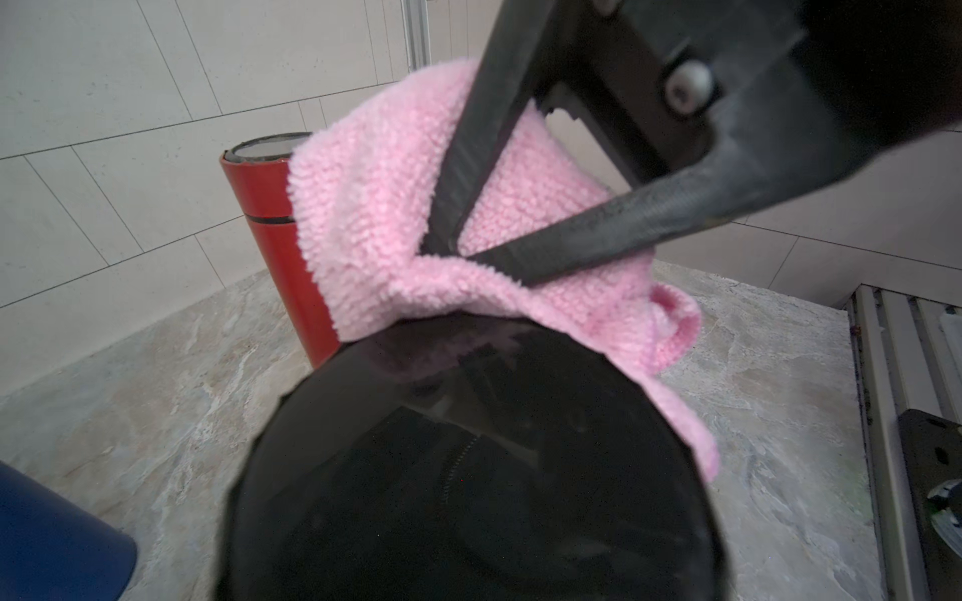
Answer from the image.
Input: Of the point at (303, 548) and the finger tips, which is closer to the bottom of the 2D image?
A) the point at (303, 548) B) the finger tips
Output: A
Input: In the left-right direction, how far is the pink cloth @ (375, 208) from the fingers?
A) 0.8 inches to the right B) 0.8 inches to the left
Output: B
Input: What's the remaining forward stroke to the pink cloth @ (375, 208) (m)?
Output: 0.009 metres.
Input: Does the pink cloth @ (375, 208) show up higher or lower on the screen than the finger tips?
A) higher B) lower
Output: A
